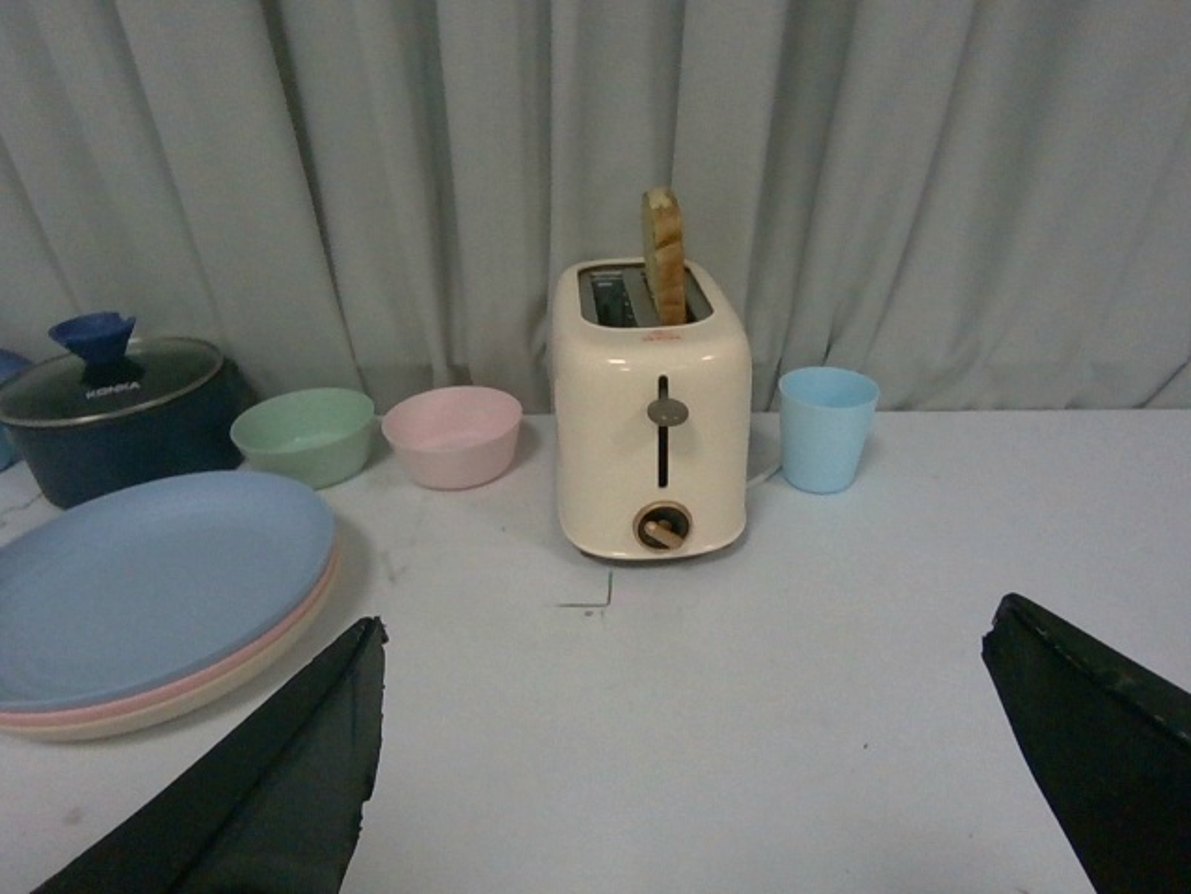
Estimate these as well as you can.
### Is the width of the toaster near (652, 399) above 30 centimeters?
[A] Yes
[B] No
B

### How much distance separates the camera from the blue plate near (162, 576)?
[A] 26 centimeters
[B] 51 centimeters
B

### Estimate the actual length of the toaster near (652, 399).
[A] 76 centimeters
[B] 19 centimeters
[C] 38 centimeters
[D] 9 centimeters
B

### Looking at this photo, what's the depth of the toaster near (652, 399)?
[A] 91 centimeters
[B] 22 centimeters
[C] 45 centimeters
C

